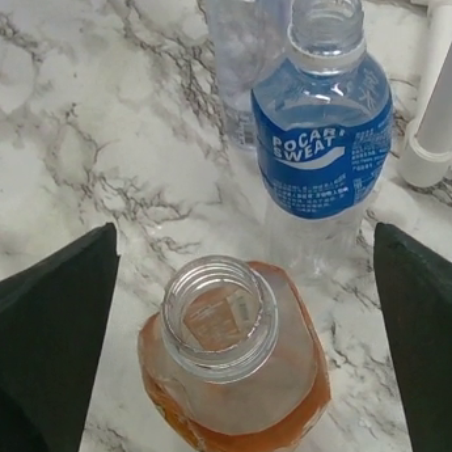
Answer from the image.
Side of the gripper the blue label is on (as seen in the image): right
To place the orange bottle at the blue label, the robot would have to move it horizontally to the right in the image.
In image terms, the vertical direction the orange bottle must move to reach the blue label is up.
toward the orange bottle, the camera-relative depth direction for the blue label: closer
